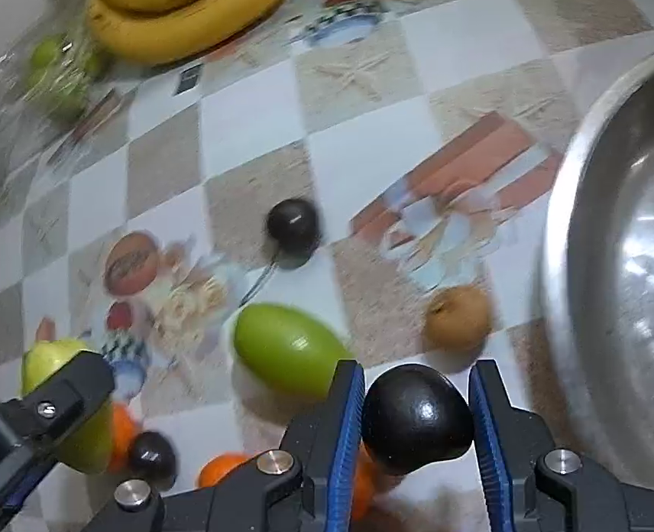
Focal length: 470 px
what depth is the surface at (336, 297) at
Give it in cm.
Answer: The depth is 21.5cm.
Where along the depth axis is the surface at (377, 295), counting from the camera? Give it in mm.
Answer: Estimated at 207mm.
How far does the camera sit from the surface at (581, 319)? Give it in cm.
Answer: Close to 15.0cm.
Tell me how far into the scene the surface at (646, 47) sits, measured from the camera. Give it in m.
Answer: Somewhere near 0.181m.
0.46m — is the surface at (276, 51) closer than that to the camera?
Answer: yep
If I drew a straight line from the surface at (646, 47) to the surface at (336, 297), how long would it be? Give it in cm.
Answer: That's roughly 20.5cm.
